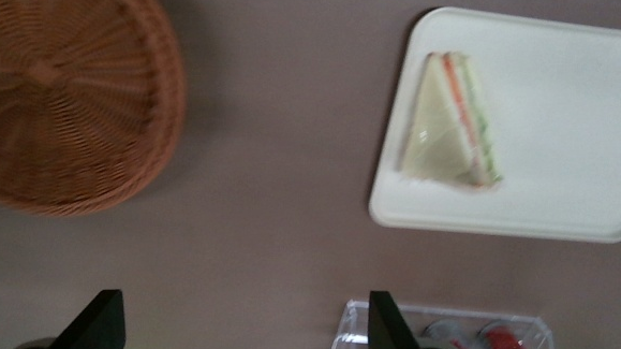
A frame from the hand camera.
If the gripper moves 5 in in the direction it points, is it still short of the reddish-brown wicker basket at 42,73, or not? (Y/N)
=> Y.
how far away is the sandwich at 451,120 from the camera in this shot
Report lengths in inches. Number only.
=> 18.0
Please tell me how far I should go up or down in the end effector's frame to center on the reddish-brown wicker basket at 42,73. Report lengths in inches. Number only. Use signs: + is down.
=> -3.9
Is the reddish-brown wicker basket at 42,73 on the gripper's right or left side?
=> left
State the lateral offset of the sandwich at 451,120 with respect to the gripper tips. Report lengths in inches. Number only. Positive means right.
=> 7.9
